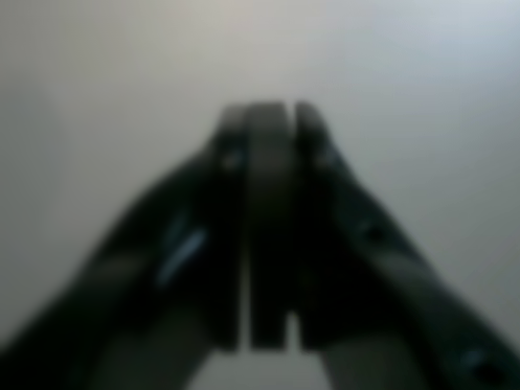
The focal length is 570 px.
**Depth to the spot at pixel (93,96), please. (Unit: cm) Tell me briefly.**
Around 23.1 centimeters.

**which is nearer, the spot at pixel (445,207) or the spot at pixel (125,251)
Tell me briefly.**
Going with the spot at pixel (125,251).

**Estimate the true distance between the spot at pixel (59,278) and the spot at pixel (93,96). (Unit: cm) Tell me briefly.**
Estimated: 7.4 centimeters.

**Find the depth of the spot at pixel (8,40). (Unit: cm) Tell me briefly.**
Roughly 23.8 centimeters.

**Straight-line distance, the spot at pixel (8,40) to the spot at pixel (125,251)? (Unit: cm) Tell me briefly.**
About 19.4 centimeters apart.

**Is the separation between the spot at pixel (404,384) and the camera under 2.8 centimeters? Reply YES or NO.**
NO

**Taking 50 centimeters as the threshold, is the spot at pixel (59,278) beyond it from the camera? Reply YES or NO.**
NO

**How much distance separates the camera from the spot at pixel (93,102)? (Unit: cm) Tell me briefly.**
Roughly 23.0 centimeters from the viewpoint.

